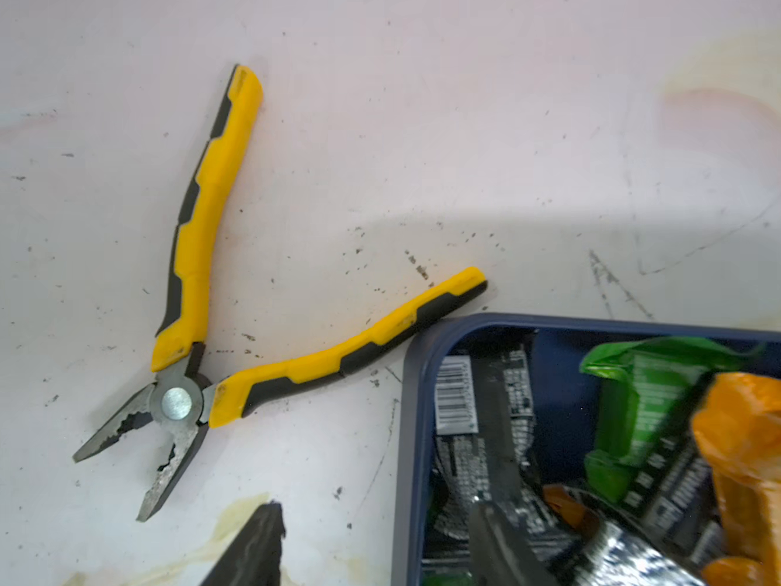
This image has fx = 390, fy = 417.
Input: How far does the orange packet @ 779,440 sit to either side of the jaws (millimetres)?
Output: 138 to the right
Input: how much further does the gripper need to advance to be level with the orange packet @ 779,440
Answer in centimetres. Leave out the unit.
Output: 3.7
